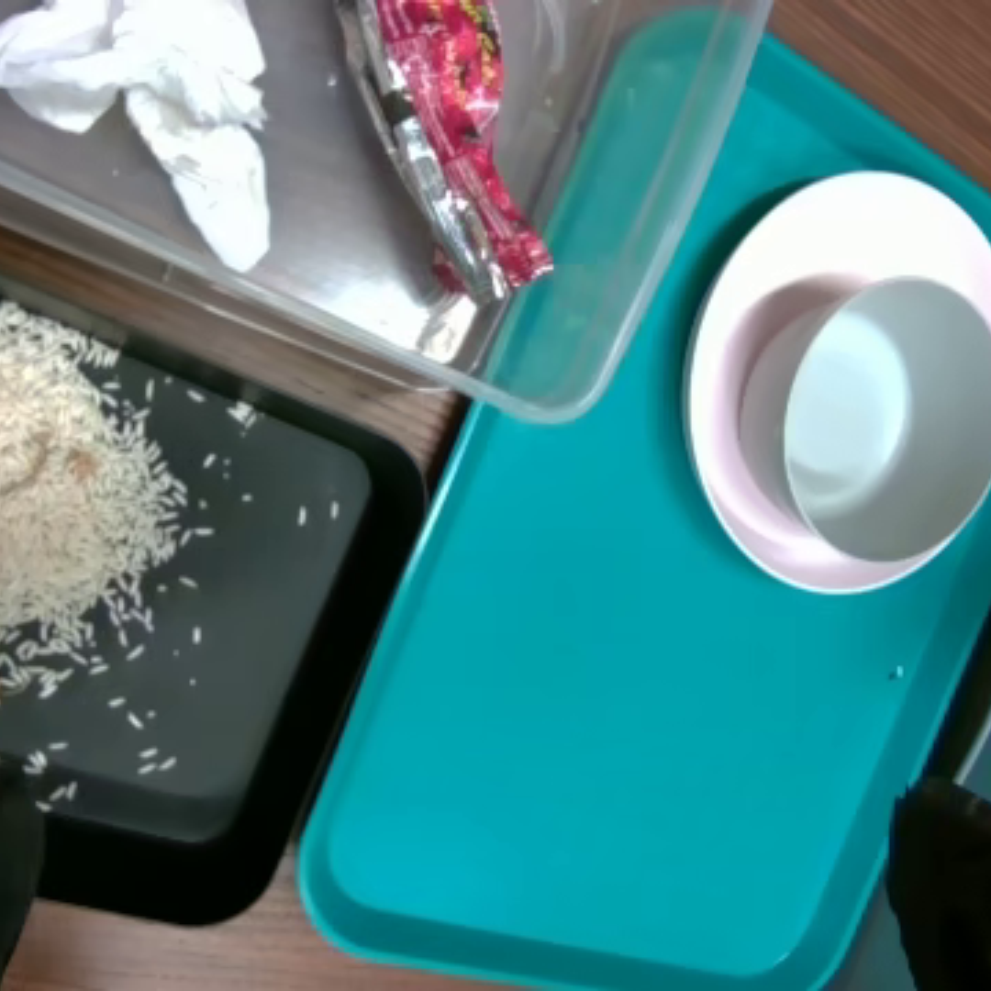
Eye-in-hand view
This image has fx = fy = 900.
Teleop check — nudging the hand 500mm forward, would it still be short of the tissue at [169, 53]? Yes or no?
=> No
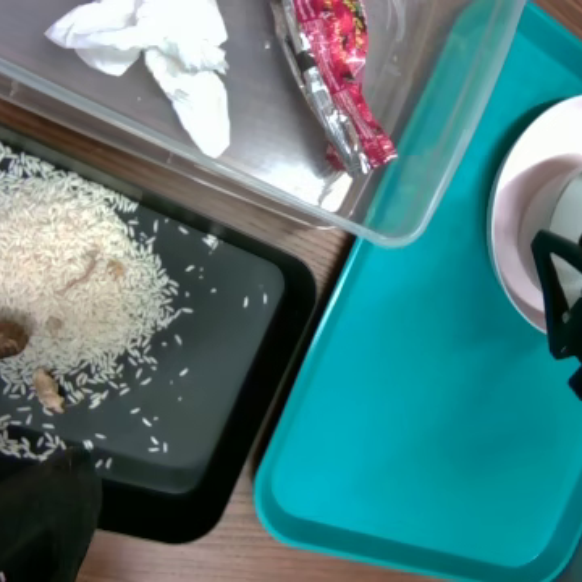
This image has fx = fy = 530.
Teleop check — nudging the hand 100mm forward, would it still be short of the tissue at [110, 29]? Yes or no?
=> Yes
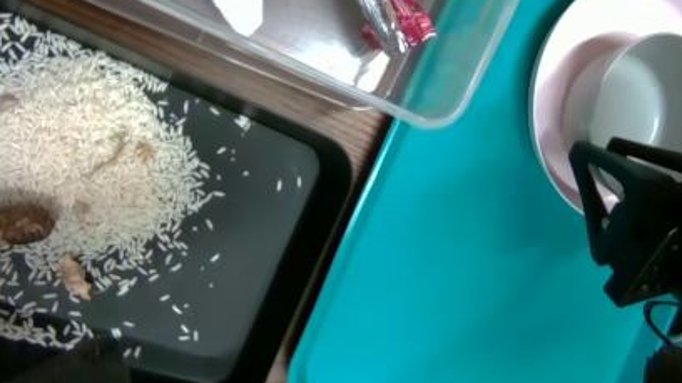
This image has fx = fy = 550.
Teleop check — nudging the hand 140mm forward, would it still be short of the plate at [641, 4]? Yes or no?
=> Yes
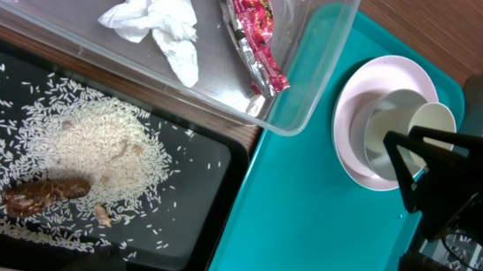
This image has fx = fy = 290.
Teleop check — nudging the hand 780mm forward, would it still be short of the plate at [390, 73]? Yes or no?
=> No
